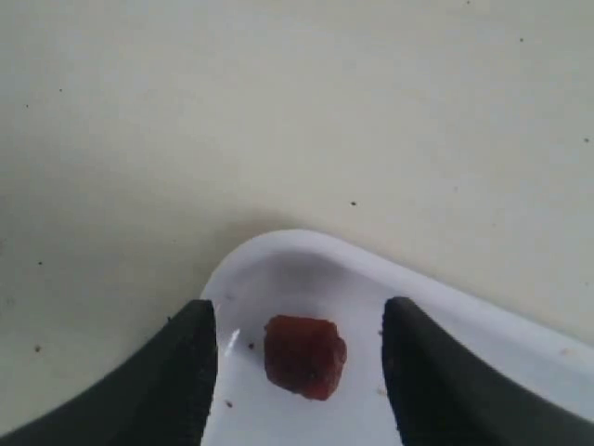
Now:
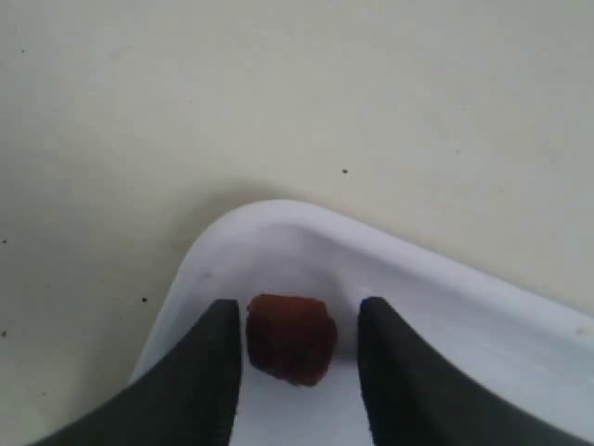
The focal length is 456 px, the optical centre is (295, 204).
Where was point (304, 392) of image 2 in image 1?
[317, 405]
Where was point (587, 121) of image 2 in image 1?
[571, 163]
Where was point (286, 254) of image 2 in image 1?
[301, 279]
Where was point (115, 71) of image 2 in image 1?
[144, 109]
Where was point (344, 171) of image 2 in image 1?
[353, 203]
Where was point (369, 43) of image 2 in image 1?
[376, 88]
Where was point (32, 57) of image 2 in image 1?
[67, 94]
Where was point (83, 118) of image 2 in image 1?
[114, 152]
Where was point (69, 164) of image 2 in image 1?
[100, 194]
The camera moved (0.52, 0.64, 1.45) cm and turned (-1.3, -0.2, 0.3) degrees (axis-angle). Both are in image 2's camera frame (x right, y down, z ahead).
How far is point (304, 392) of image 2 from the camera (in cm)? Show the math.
Same point in image 1: (317, 405)
Lens distortion: small
With the camera's turn undone = (317, 405) rotated by (1.3, 0.2, -0.3) degrees = (319, 393)
Parallax in x = 319 - 304 = 15 px
Pixels from centre = 319 - 295 = 24 px
Depth = (focal length * move right - pixels from centre * move ahead) / parallax = (456 * 0.52 - 24 * 1.45) / 15 = (237.12 - 34.8) / 15 = 202.32 / 15 = 13.5 cm
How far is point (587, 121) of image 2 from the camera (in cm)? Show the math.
Same point in image 1: (571, 163)
Lens distortion: small
With the camera's turn undone = (571, 163) rotated by (1.3, 0.2, -0.3) degrees = (574, 151)
Parallax in y = 151 - 121 = 30 px
Pixels from centre = 151 - 204 = -53 px
Depth = (focal length * move down - pixels from centre * move ahead) / parallax = (456 * 0.64 - (-53) * 1.45) / 30 = (291.84 - (-76.85)) / 30 = 368.69 / 30 = 12.3 cm
